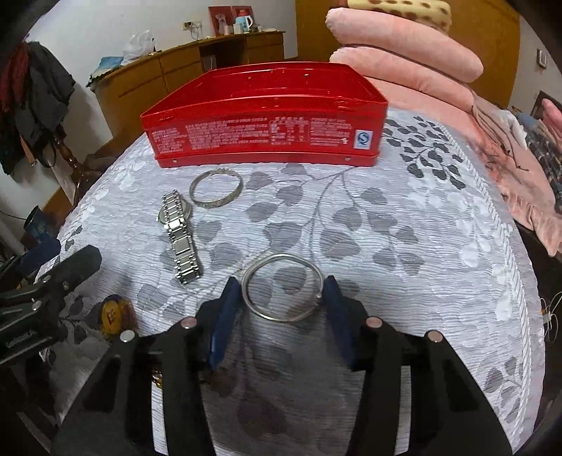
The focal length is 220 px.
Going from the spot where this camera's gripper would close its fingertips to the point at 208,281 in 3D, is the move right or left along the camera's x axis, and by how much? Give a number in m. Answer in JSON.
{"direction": "left", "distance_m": 0.048}

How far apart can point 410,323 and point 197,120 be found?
0.750 ft

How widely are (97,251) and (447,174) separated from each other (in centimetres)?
33.3

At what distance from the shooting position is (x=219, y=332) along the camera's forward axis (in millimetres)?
72

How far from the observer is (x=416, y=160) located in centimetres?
20.2

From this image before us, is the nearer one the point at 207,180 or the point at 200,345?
the point at 200,345

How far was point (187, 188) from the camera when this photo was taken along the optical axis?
0.188 metres

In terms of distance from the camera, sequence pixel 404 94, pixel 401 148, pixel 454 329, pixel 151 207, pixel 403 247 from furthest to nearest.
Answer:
pixel 404 94 → pixel 401 148 → pixel 151 207 → pixel 403 247 → pixel 454 329

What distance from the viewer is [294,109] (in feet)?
0.515

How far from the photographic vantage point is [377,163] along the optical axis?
0.198m

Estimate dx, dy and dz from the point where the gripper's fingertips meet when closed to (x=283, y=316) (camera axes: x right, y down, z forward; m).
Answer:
(0.000, 0.012, -0.014)

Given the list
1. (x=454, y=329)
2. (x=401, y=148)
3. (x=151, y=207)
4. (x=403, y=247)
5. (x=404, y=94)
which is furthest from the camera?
(x=404, y=94)

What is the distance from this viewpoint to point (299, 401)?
0.085 metres

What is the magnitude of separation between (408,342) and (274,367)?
0.069 m

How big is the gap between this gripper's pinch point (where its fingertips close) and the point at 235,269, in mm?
34

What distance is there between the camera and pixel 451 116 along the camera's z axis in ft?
1.585

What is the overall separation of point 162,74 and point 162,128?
1.508m

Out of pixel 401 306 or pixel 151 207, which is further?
pixel 151 207

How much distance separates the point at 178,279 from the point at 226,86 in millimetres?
356

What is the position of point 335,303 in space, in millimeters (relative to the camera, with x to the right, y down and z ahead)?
(24, 32, 89)

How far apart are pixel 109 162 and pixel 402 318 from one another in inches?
68.13

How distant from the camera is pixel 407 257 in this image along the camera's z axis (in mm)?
132

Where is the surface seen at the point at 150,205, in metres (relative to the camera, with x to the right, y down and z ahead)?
(-0.126, -0.024, 0.178)

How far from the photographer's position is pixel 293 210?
0.537 ft

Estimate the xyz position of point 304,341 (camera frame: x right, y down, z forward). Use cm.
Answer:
(1.2, 6.1, 10.6)

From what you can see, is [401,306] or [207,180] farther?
[207,180]

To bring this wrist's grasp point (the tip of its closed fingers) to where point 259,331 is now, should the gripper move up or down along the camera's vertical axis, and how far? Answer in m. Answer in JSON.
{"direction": "down", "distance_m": 0.020}
